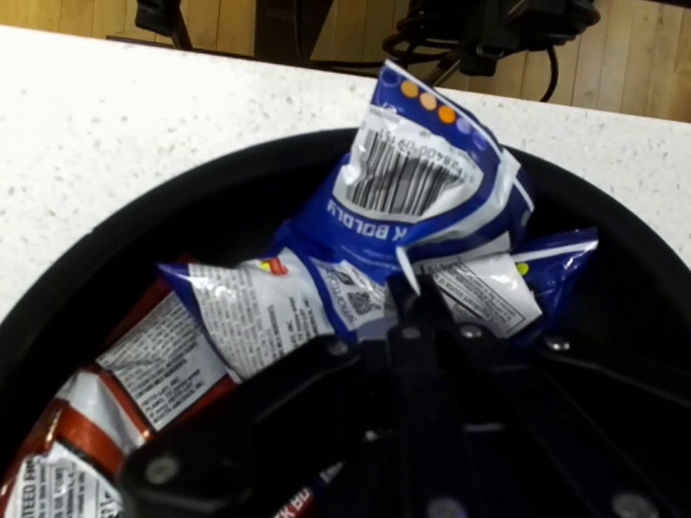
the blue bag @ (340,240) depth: 6.6 inches
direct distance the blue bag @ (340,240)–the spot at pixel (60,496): 4.4 inches
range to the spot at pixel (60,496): 5.9 inches
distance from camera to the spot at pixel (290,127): 8.4 inches
